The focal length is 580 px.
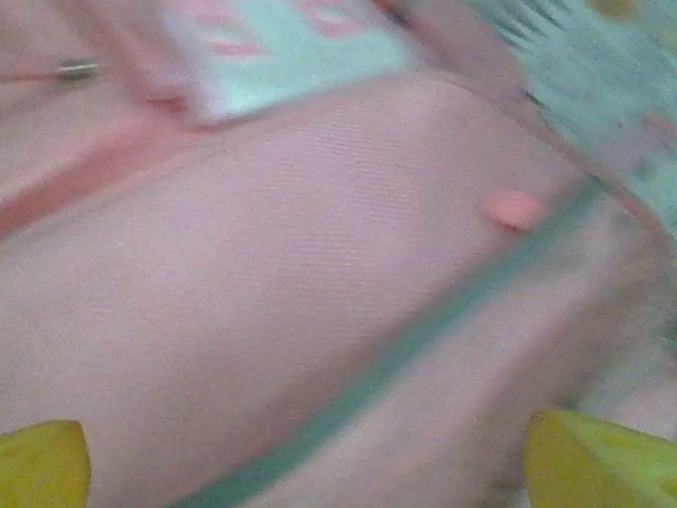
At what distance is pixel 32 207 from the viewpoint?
0.17 metres

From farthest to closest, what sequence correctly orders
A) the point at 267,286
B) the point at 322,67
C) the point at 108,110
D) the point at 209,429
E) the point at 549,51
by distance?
the point at 549,51 > the point at 322,67 > the point at 108,110 > the point at 267,286 > the point at 209,429

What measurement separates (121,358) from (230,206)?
5.8cm

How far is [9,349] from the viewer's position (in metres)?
0.15

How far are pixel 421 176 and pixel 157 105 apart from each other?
0.323ft

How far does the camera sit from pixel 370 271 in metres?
0.19

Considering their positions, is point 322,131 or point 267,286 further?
point 322,131

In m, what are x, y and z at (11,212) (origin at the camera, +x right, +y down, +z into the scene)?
(-0.102, -0.013, 0.173)

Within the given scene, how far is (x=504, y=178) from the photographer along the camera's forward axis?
8.32 inches

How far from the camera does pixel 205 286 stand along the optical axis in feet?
0.56

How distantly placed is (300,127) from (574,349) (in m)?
0.12

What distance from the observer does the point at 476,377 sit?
0.17 metres

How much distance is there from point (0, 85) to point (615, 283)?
0.738 ft

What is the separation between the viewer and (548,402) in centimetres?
17.9

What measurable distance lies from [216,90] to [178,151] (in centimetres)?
3.3

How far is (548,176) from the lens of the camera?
0.21 m

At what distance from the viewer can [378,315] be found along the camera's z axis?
18.2cm

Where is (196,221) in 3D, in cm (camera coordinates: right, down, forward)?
(-4.5, -1.0, 18.0)

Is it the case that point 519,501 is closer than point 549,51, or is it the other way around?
point 519,501

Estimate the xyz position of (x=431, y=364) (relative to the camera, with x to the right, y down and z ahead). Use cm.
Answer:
(2.7, 3.2, 17.3)

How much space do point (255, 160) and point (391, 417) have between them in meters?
0.10

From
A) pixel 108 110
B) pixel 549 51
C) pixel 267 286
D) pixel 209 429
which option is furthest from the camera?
pixel 549 51

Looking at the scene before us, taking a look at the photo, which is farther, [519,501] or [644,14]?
[644,14]
